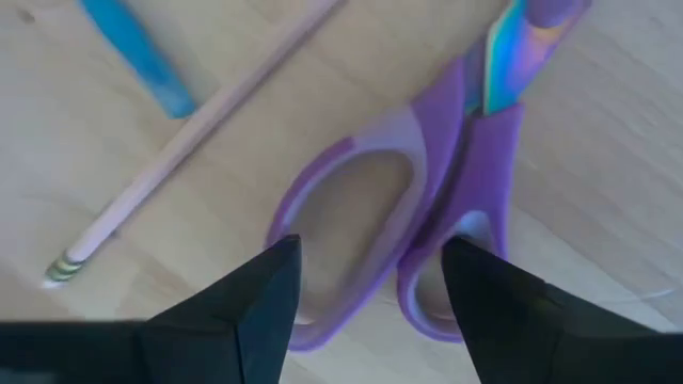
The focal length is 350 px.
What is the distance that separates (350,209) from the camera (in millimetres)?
100

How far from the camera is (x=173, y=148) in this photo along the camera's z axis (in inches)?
4.16

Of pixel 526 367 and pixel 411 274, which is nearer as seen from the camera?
pixel 526 367

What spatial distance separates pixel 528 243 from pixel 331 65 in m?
0.072

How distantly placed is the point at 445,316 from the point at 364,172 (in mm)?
50

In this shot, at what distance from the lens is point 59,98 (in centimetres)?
10.9

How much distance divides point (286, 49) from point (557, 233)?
3.45 inches

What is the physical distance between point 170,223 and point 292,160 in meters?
0.049

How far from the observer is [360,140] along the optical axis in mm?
88

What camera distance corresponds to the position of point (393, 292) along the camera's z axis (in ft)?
0.340

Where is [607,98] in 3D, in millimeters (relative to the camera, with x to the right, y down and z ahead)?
(64, -22, 81)

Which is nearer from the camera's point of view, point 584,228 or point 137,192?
point 584,228

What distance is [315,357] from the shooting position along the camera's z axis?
0.116 meters

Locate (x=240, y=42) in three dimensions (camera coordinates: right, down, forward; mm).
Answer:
(-28, -41, 94)

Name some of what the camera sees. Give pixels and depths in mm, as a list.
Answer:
- pale pink pencil (193, 132): 103 mm
- blue pen (140, 58): 96 mm
- purple-handled scissors (427, 181): 87 mm

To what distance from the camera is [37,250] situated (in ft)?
0.422

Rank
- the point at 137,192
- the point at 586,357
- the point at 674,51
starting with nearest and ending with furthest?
the point at 586,357 < the point at 674,51 < the point at 137,192

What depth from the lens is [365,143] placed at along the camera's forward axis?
0.088 metres
